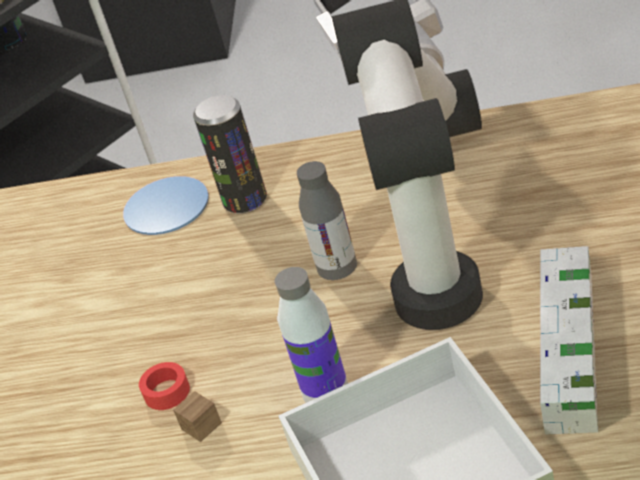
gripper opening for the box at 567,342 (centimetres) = 5
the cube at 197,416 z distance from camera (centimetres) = 119
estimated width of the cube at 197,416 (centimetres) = 4
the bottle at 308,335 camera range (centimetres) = 114
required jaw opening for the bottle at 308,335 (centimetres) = 4
